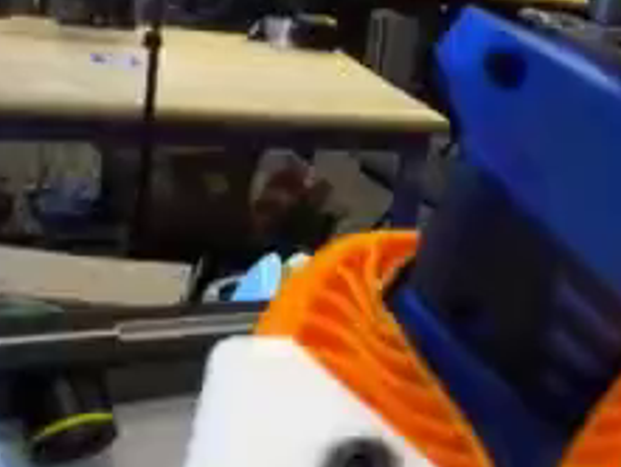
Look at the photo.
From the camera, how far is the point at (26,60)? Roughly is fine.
226 cm
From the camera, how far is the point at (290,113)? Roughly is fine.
213 cm
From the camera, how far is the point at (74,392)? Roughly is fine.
28 cm
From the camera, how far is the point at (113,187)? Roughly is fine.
286 cm
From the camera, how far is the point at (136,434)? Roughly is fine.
29 cm
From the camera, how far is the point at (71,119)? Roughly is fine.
199 cm
